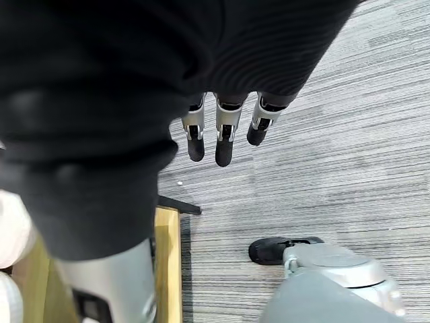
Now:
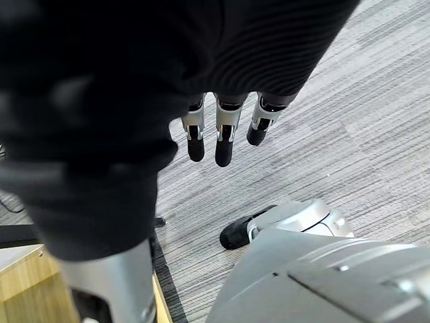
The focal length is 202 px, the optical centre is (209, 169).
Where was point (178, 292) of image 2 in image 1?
[192, 281]
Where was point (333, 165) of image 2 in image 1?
[399, 220]
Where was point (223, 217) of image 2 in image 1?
[259, 229]
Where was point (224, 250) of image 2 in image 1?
[249, 261]
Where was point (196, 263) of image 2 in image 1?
[218, 261]
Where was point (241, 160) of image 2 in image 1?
[297, 180]
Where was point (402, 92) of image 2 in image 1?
out of view
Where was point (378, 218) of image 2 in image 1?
[429, 294]
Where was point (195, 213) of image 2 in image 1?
[232, 215]
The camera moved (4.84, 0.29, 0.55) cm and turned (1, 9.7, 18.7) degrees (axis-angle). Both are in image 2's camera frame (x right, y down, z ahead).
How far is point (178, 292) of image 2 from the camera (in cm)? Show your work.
Same point in image 1: (192, 281)
Lens distortion: small
With the camera's turn undone = (192, 281) rotated by (-1, -9.7, -18.7) degrees = (196, 292)
Parallax in x = 196 - 178 = 18 px
Pixels from centre = 196 - 209 = -13 px
Depth = (focal length * move right - pixels from centre * move ahead) / parallax = (202 * 4.84 - (-13) * 0.55) / 18 = (977.68 - (-7.15)) / 18 = 984.83 / 18 = 54.7 cm
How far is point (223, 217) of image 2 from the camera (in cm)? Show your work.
Same point in image 1: (259, 229)
Lens distortion: small
With the camera's turn undone = (259, 229) rotated by (-1, -9.7, -18.7) degrees = (241, 217)
Parallax in x = 241 - 223 = 18 px
Pixels from centre = 241 - 209 = 32 px
Depth = (focal length * move right - pixels from centre * move ahead) / parallax = (202 * 4.84 - 32 * 0.55) / 18 = (977.68 - 17.6) / 18 = 960.08 / 18 = 53.3 cm
